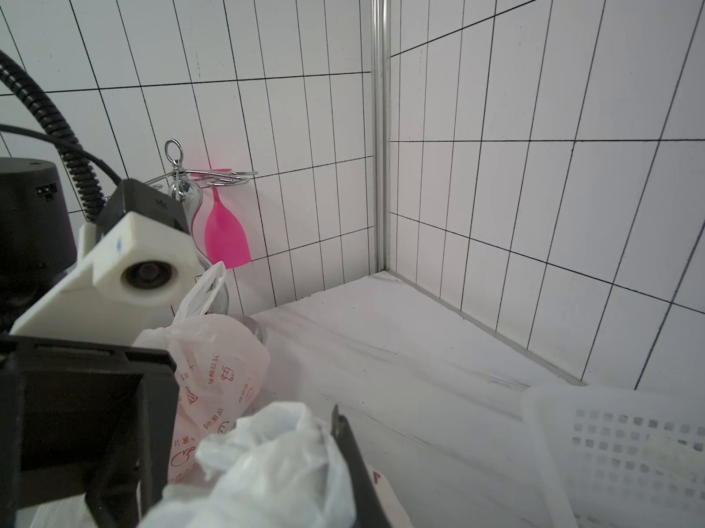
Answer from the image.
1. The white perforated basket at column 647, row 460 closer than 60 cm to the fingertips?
yes
